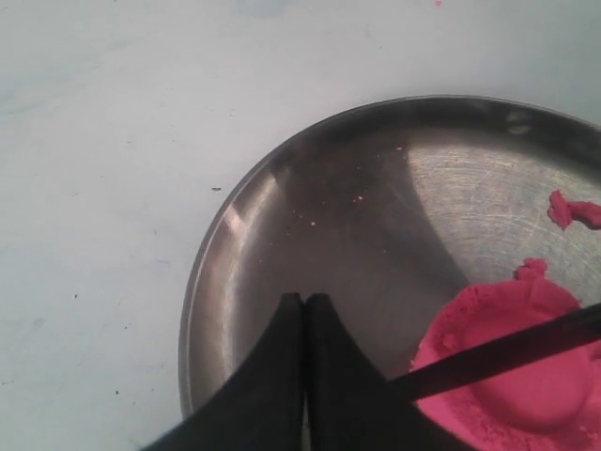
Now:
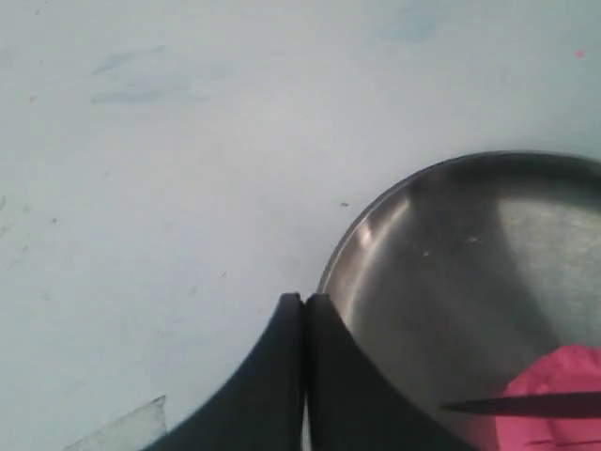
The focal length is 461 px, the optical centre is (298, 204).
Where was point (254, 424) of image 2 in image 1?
on the gripper
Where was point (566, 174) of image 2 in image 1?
[441, 114]
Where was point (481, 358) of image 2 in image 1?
[384, 324]
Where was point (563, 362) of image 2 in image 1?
[467, 304]
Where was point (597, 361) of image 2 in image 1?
[498, 297]
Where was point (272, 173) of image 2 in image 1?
[128, 170]
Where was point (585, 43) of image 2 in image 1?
out of view
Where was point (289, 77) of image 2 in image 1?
[139, 64]
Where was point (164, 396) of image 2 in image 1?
out of view
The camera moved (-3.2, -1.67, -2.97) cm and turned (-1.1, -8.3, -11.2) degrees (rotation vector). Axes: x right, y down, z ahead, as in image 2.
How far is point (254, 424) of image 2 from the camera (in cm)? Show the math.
Match in image 1: it moves with the camera, so can't triangulate
Depth ≈ 6.4 cm
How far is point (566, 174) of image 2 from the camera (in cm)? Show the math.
Match in image 1: (441, 114)
Lens distortion: small
Without the rotation = (441, 114) rotated by (1.1, 8.3, 11.2) degrees = (536, 137)
Parallax in y = 137 − 174 = -37 px
Pixels from centre = 137 − 204 = -67 px
Depth = (focal length × move down − pixels from centre × move ahead) ÷ parallax = (461 × (-1.67) − (-67) × (-2.97)) ÷ (-37) = (-769.87 − 198.99) ÷ (-37) = -968.86 ÷ (-37) = 26.2 cm
